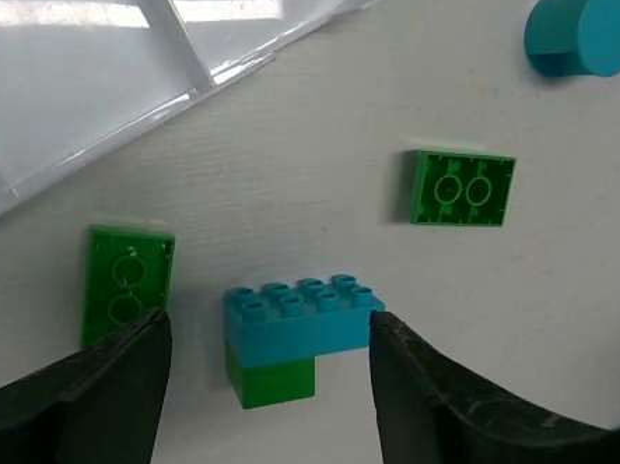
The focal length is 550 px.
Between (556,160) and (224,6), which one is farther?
(556,160)

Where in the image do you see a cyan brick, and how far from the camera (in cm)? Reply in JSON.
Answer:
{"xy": [301, 320], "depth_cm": 22.0}

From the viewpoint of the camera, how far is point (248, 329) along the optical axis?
0.698ft

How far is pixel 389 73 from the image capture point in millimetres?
241

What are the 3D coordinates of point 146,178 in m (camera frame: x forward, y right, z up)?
(0.214, -0.064, 0.021)

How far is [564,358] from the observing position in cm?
32.6

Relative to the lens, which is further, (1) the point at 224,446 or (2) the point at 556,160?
(2) the point at 556,160

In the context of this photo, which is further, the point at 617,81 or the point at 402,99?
the point at 617,81

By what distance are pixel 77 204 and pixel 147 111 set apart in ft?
0.147

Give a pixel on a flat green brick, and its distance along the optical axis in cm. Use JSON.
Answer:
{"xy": [128, 284], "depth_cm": 21.1}

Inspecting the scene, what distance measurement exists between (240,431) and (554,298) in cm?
18.8

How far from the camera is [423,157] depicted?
0.233 m

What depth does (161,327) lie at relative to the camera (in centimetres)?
13.5

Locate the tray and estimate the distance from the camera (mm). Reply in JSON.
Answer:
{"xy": [60, 74], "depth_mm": 193}

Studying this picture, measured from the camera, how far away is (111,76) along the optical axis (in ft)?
0.651

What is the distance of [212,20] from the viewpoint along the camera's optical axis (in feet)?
0.679

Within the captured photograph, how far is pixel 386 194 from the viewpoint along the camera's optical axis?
10.05 inches

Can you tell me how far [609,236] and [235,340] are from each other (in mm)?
222

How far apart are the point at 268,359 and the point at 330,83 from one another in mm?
117

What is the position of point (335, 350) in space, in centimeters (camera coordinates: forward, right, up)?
(22.8, 1.0, -4.9)
